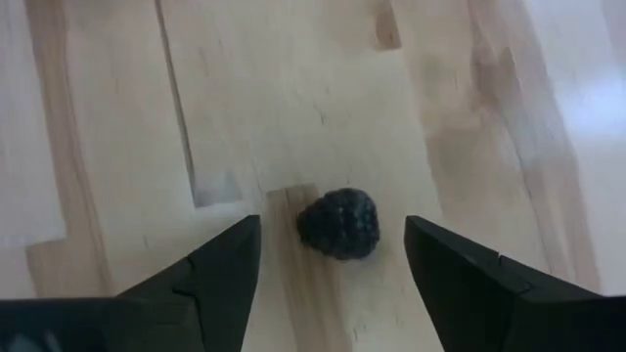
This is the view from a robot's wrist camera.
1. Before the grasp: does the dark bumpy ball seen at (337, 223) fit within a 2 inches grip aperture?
yes
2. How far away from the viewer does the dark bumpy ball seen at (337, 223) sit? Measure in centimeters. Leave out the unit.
10.6
